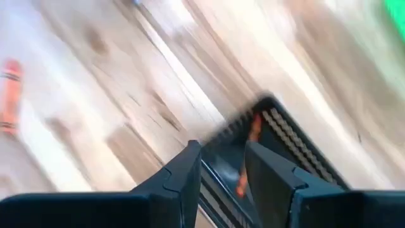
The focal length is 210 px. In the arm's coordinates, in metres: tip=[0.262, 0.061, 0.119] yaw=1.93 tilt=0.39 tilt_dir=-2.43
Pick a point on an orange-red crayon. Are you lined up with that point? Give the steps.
Orange-red crayon: at (254, 131)
Going straight down, the gripper lands at: (231, 130)
Gap right in the picture ≈ 0.025 m
Gap up in the picture ≈ -0.001 m
Picture right, in the arm's axes = (cos(yaw), sin(yaw)) = (cos(1.93), sin(1.93)) = (-0.352, 0.936)
Picture up, in the arm's axes = (-sin(yaw), cos(yaw)) = (-0.936, -0.352)
Move = gap right × picture right + gap up × picture up = 0.025 × (-0.352, 0.936) + (-0.001) × (-0.936, -0.352) = (-0.008, 0.024) m
Goal = tip + move = (0.262, 0.061) + (-0.008, 0.024) = (0.254, 0.085) m
Length of the move = √((-0.008)² + 0.024²) = 0.025 m
Lined up (within 0.02 m)? 0.025 ≥ 0.02, so no
